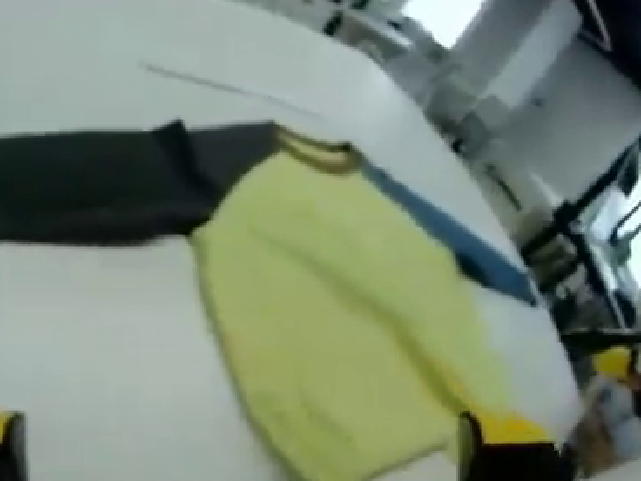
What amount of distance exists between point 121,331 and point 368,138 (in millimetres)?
517

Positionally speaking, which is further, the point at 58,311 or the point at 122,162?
the point at 122,162

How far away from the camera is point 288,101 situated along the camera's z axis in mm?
529

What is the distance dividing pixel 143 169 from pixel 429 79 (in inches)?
98.74

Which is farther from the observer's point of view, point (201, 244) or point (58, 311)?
point (201, 244)

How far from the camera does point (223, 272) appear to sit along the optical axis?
25.6 centimetres

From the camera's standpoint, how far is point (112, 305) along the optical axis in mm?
196

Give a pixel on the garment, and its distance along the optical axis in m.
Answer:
[340, 314], 0.298 m

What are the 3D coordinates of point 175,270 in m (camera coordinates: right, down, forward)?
(-0.099, 0.021, 0.240)

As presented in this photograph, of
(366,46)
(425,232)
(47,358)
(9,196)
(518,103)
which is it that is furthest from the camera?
(518,103)

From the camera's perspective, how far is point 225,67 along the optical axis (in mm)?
501

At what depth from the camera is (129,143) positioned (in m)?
0.29

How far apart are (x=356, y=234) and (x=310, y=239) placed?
0.226 ft

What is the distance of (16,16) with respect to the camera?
1.078 ft

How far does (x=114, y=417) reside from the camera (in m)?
0.16

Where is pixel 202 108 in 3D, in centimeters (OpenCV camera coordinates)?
(-12.9, -15.4, 39.2)

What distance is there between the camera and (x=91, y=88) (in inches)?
12.29

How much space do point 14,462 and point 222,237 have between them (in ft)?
0.75
